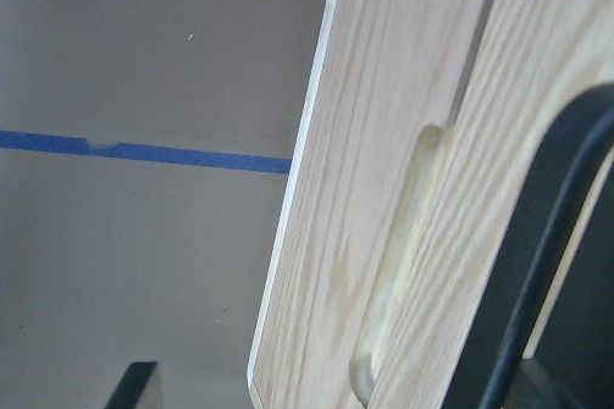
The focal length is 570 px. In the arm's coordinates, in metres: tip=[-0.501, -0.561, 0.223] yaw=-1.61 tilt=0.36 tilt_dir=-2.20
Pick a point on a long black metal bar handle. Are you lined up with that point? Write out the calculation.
Long black metal bar handle: pixel (612, 110)
Going straight down, the gripper lands at: (212, 166)
Error right in the image ≈ 0.048 m
Error up in the image ≈ 0.076 m
Image right, in the arm's axes = (cos(yaw), sin(yaw)) = (cos(-1.61), sin(-1.61)) = (-0.039, -0.999)
Image up, in the arm's axes = (-sin(yaw), cos(yaw)) = (0.999, -0.039)
Move = error right · image right + error up · image up = 0.048 · (-0.039, -0.999) + 0.076 · (0.999, -0.039) = (0.074, -0.051) m
New position = tip + move = (-0.501, -0.561) + (0.074, -0.051) = (-0.427, -0.612) m
Length of the move = √(0.074² + (-0.051)²) = 0.090 m
Lined up (within 0.02 m)? 0.090 ≥ 0.02, so no
